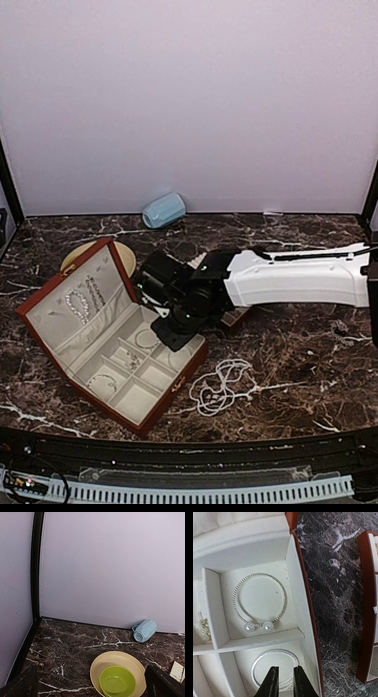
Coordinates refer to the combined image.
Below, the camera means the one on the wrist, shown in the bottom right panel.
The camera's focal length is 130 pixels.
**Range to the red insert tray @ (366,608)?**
Approximately 6.0 inches.

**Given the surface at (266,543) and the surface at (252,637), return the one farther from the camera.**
The surface at (252,637).

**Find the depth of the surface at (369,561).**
Approximately 5.5 inches.

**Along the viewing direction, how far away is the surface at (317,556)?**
Approximately 6.0 inches.

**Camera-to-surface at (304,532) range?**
Approximately 6.0 inches.

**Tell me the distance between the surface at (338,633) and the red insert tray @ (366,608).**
Approximately 2.0 inches.

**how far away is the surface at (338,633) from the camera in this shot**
Approximately 6.2 inches.

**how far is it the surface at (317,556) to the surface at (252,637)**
Approximately 4.9 inches.

